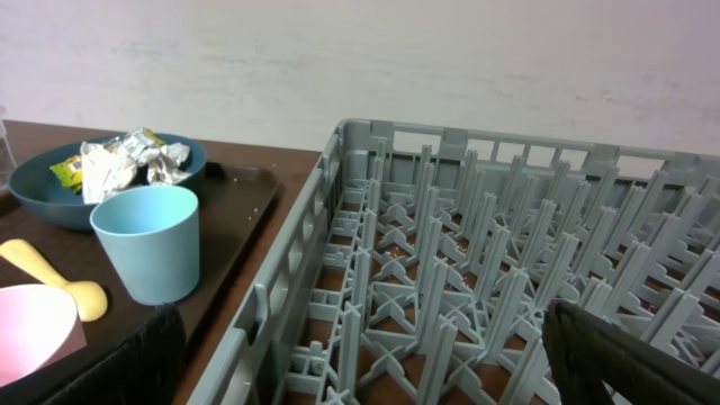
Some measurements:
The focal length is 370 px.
Which way should I jog the tool to line it up with the spoon, left or right?
Options: right | left
Answer:
left
How far must the end effector move forward until its tips are level with the spoon?
Options: 38.9 cm | 21.9 cm
Answer:
21.9 cm
